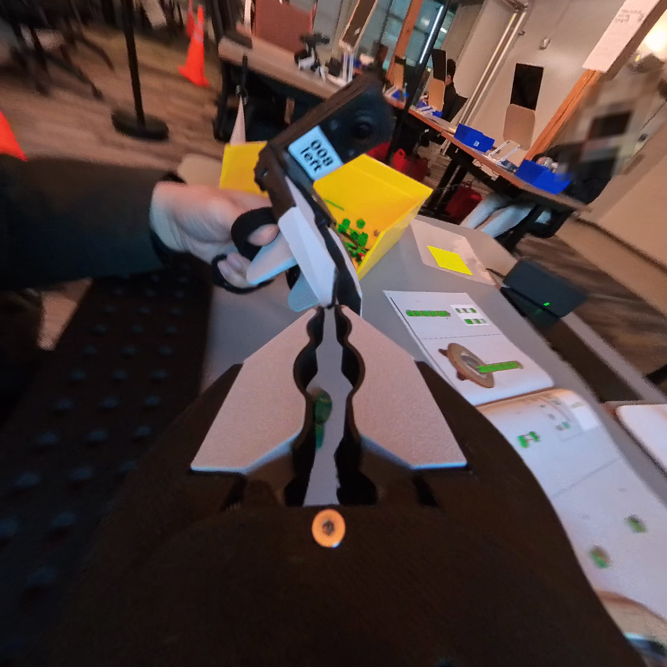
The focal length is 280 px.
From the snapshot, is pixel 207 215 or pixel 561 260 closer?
pixel 207 215

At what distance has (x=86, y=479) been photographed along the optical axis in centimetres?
15.1

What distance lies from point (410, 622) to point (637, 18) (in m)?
4.004

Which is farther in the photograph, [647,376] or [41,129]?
[41,129]

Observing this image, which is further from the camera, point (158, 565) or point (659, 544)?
point (659, 544)

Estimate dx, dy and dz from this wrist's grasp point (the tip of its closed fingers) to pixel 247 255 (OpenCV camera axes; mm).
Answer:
(-62, -44, 53)

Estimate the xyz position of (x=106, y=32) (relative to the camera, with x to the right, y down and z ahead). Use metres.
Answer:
(-2.987, -3.959, 3.677)

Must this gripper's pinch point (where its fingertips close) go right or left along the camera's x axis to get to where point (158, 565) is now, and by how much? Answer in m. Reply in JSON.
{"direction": "left", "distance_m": 0.027}

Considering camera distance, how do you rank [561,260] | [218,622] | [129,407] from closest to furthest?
1. [218,622]
2. [129,407]
3. [561,260]

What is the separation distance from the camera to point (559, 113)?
2.643m

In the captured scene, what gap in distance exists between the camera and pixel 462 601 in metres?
0.042

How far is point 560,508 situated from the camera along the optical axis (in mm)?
249

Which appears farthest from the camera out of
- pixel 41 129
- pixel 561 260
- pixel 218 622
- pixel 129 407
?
pixel 561 260

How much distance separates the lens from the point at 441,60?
8.592 ft

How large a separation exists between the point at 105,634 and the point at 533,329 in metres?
0.587

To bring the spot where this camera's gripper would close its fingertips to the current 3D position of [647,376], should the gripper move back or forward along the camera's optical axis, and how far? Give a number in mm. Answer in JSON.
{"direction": "forward", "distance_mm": 1300}

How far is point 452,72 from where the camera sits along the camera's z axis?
3066mm

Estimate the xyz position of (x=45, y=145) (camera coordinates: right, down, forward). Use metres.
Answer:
(-1.709, -1.115, 1.661)

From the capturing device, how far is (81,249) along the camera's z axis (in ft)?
0.763

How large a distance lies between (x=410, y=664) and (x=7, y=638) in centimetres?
17.6

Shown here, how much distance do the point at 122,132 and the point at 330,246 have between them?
9.316 feet

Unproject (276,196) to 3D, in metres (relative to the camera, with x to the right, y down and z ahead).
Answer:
(-0.036, -0.086, 0.175)

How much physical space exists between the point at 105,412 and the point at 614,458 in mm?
482

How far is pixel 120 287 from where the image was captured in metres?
0.245

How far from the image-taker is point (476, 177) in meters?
2.271

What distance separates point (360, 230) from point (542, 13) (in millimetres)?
7695

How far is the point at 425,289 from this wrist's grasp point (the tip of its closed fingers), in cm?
34.2
